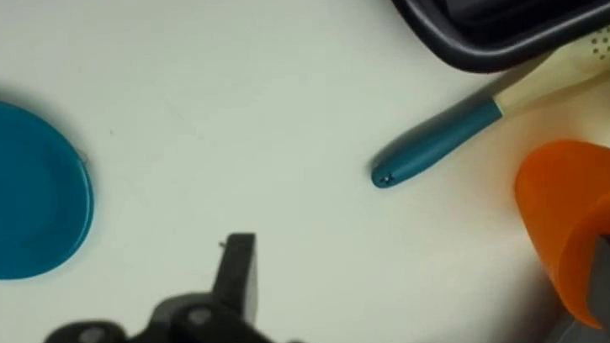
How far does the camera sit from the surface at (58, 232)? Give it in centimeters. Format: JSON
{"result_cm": 32.1}

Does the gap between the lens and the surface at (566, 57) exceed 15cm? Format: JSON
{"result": true}

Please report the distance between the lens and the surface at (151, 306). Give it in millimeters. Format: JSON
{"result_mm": 351}

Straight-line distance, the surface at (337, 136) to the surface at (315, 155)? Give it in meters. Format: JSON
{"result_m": 0.015}

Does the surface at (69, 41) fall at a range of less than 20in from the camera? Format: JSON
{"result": true}

